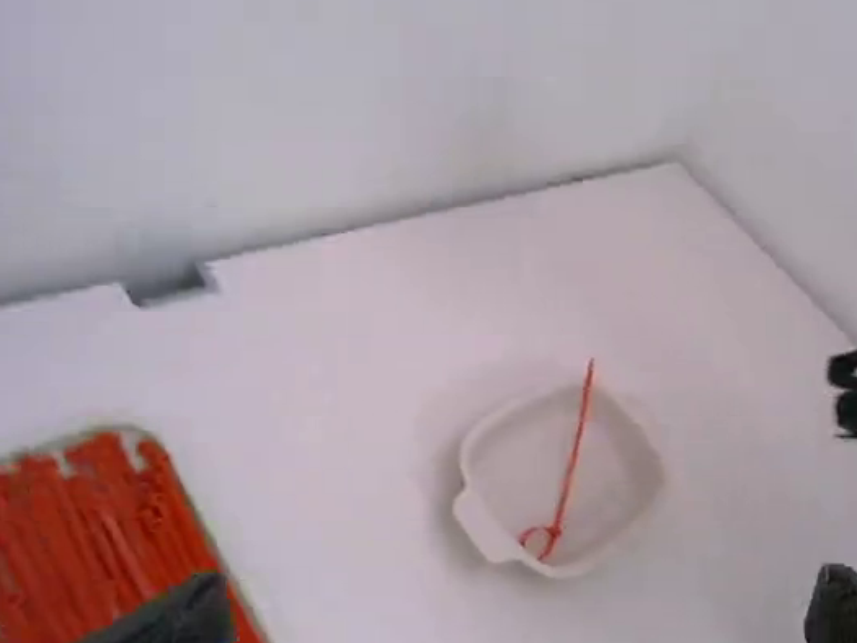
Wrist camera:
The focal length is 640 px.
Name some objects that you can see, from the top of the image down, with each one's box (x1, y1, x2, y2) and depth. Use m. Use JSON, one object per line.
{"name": "red spoon", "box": [519, 359, 594, 561], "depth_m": 0.528}
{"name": "white bowl", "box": [454, 384, 666, 578], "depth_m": 0.554}

